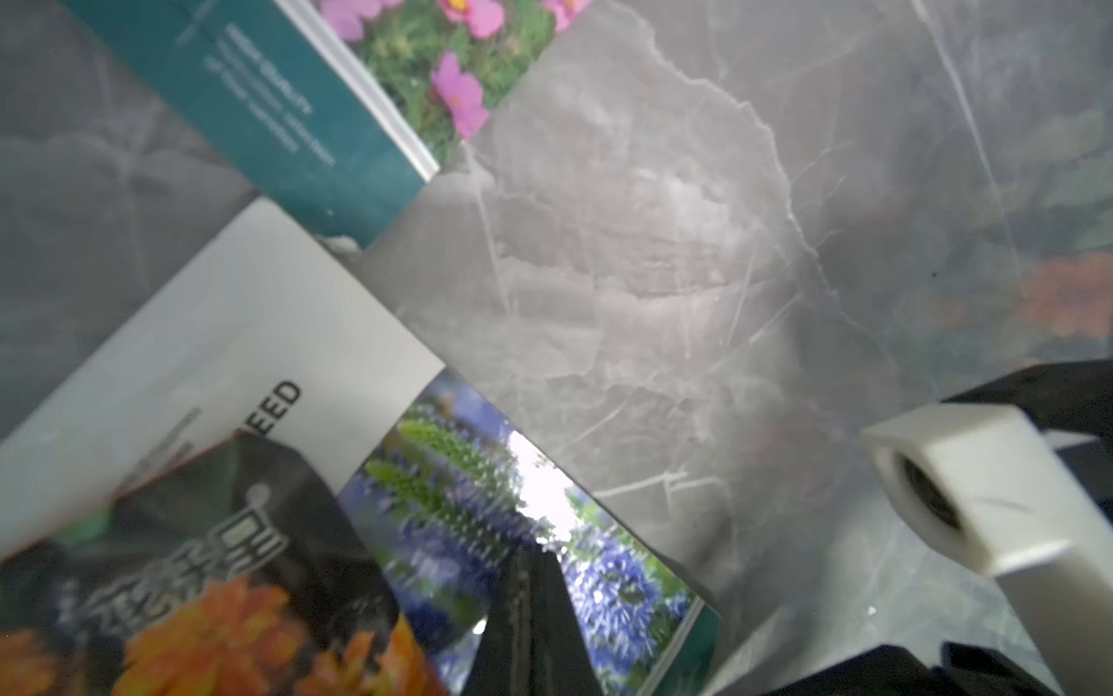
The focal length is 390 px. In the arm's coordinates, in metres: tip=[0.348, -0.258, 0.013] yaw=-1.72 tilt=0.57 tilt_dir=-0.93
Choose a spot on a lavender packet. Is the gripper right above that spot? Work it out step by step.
Lavender packet: at (459, 511)
Spot straight below the gripper: (537, 567)
Gap right in the picture ≈ -0.020 m
Gap up in the picture ≈ 0.019 m
Picture right, in the arm's axes = (cos(yaw), sin(yaw)) = (cos(-1.72), sin(-1.72)) = (-0.149, -0.989)
Picture up, in the arm's axes = (-sin(yaw), cos(yaw)) = (0.989, -0.149)
Move = gap right × picture right + gap up × picture up = -0.020 × (-0.149, -0.989) + 0.019 × (0.989, -0.149) = (0.022, 0.017) m
New position = tip + move = (0.348, -0.258) + (0.022, 0.017) = (0.370, -0.241) m
Distance to move = √(0.022² + 0.017²) = 0.028 m
Lined up (within 0.02 m)? 0.028 ≥ 0.02, so no
